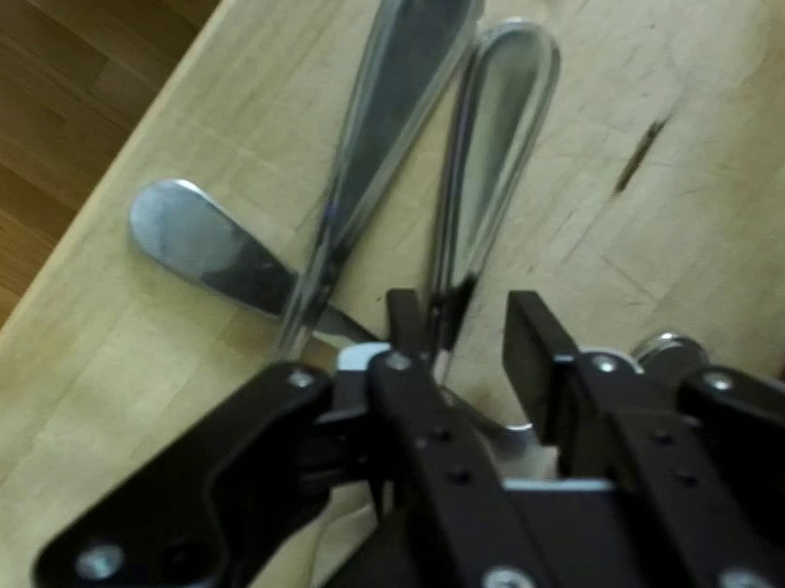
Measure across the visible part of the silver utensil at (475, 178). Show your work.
Physical span ≈ 7.6 cm
Endpoints: (428, 316), (529, 23)
Span in pixels = √((529 - 428)² + (316 - 23)²) = 310 px
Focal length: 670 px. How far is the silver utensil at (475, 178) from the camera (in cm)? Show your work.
Depth = focal length × physical span / span in pixels = 670 × 7.6 / 310 = 16.4 cm
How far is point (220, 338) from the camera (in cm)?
17.1
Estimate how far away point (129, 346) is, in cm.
16.9
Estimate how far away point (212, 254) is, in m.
0.16
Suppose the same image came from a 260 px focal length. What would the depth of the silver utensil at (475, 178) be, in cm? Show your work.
Depth = focal length × physical span / span in pixels = 260 × 7.6 / 310 = 6.4 cm
